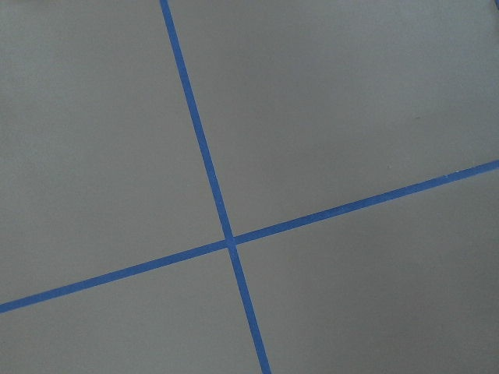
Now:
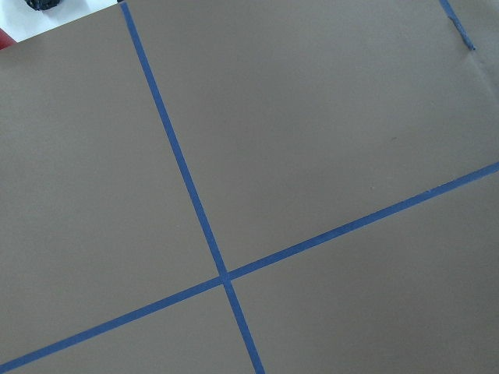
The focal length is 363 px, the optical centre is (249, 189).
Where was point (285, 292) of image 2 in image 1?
[289, 262]
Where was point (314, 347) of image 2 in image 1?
[312, 318]
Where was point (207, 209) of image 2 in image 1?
[218, 172]
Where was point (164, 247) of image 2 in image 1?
[172, 205]
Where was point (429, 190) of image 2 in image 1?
[446, 175]
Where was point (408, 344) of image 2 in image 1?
[406, 324]
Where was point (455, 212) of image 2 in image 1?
[470, 200]
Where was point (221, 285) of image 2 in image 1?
[226, 249]
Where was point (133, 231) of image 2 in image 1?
[141, 185]
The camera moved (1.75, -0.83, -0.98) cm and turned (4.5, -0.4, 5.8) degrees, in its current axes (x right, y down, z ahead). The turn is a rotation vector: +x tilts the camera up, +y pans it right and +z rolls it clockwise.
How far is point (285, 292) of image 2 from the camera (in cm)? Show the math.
In image 1: (289, 262)
Lens distortion: small
Without the rotation = (289, 262) rotated by (-4.5, 0.4, -5.8) degrees = (301, 288)
Shift in x = 301 - 285 = 16 px
Pixels from centre = 301 - 249 = 52 px
Depth = (focal length · move right - pixels from centre · move ahead) / shift = (363 · 1.75 - 52 · (-0.98)) / 16 = (635.25 - (-50.96)) / 16 = 686.21 / 16 = 42.9 cm
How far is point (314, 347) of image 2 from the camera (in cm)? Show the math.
In image 1: (312, 318)
Lens distortion: small
Without the rotation = (312, 318) rotated by (-4.5, 0.4, -5.8) degrees = (331, 344)
Shift in x = 331 - 314 = 17 px
Pixels from centre = 331 - 249 = 82 px
Depth = (focal length · move right - pixels from centre · move ahead) / shift = (363 · 1.75 - 82 · (-0.98)) / 17 = (635.25 - (-80.36)) / 17 = 715.61 / 17 = 42.1 cm
